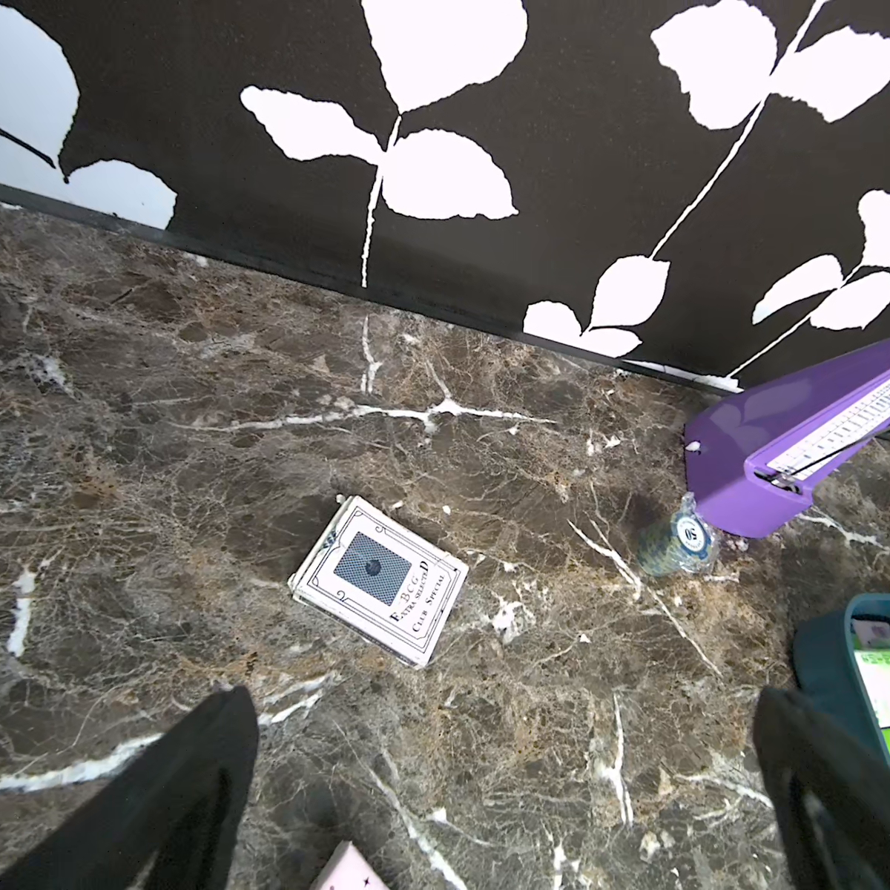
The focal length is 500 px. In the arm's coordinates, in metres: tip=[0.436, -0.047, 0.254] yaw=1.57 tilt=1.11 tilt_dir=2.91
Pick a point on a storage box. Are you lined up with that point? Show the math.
Storage box: pixel (825, 655)
Going straight down, the gripper lands at: (336, 765)
Error right in the picture ≈ 0.366 m
Error up in the picture ≈ 0.073 m
Picture right, in the arm's axes = (cos(yaw), sin(yaw)) = (cos(1.57), sin(1.57)) = (0.001, 1.000)
Picture up, in the arm's axes = (-sin(yaw), cos(yaw)) = (-1.000, 0.001)
Move = error right · picture right + error up · picture up = 0.366 · (0.001, 1.000) + 0.073 · (-1.000, 0.001) = (-0.073, 0.366) m
New position = tip + move = (0.436, -0.047) + (-0.073, 0.366) = (0.363, 0.319) m
Distance to move = √((-0.073)² + 0.366²) = 0.373 m
Lined up (within 0.02 m)? 0.373 ≥ 0.02, so no
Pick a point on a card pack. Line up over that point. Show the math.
Card pack: pixel (377, 577)
Going straight down, the gripper lands at: (336, 765)
Error right in the picture ≈ 0.004 m
Error up in the picture ≈ 0.092 m
Picture right, in the arm's axes = (cos(yaw), sin(yaw)) = (cos(1.57), sin(1.57)) = (0.001, 1.000)
Picture up, in the arm's axes = (-sin(yaw), cos(yaw)) = (-1.000, 0.001)
Move = error right · picture right + error up · picture up = 0.004 · (0.001, 1.000) + 0.092 · (-1.000, 0.001) = (-0.092, 0.004) m
New position = tip + move = (0.436, -0.047) + (-0.092, 0.004) = (0.344, -0.043) m
Distance to move = √((-0.092)² + 0.004²) = 0.092 m
Already lined up (within 0.02 m)? 0.092 ≥ 0.02, so no
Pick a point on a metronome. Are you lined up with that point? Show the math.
Metronome: pixel (810, 447)
Going straight down, the gripper lands at: (336, 765)
Error right in the picture ≈ 0.328 m
Error up in the picture ≈ 0.210 m
Picture right, in the arm's axes = (cos(yaw), sin(yaw)) = (cos(1.57), sin(1.57)) = (0.001, 1.000)
Picture up, in the arm's axes = (-sin(yaw), cos(yaw)) = (-1.000, 0.001)
Move = error right · picture right + error up · picture up = 0.328 · (0.001, 1.000) + 0.210 · (-1.000, 0.001) = (-0.210, 0.328) m
New position = tip + move = (0.436, -0.047) + (-0.210, 0.328) = (0.226, 0.281) m
Distance to move = √((-0.210)² + 0.328²) = 0.389 m
Lined up (within 0.02 m)? 0.389 ≥ 0.02, so no
